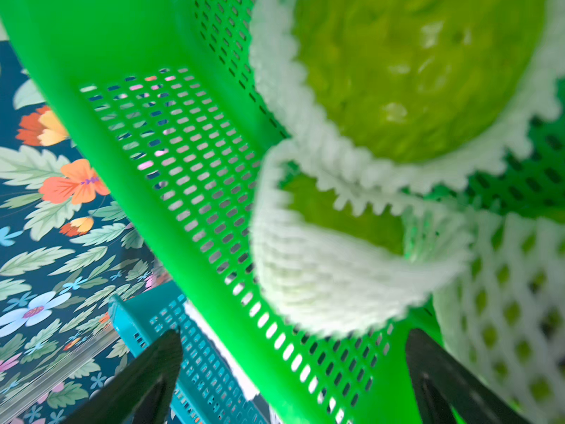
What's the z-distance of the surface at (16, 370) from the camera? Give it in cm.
approx. 48.9 cm
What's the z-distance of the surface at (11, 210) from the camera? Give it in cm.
approx. 24.7 cm
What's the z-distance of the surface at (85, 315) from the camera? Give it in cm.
approx. 53.2 cm
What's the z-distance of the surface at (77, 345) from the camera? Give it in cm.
approx. 62.7 cm
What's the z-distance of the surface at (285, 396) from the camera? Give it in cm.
approx. 13.0 cm
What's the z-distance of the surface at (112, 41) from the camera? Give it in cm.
approx. 15.7 cm
